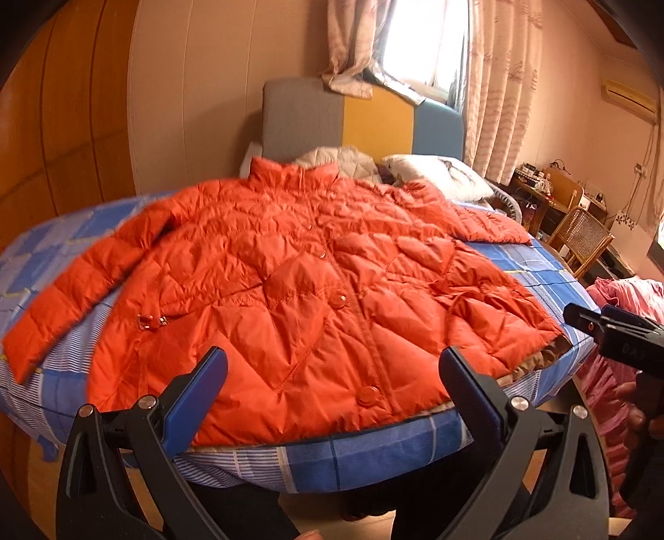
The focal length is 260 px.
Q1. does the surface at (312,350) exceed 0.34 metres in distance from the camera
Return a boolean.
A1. false

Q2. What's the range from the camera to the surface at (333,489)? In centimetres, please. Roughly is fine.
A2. 17 centimetres

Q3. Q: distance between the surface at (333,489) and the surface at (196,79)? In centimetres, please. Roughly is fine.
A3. 177 centimetres

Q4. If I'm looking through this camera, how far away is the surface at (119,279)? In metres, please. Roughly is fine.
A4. 0.28 metres

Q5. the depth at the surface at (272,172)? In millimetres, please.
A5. 528 millimetres

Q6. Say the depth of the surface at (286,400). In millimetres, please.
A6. 171 millimetres

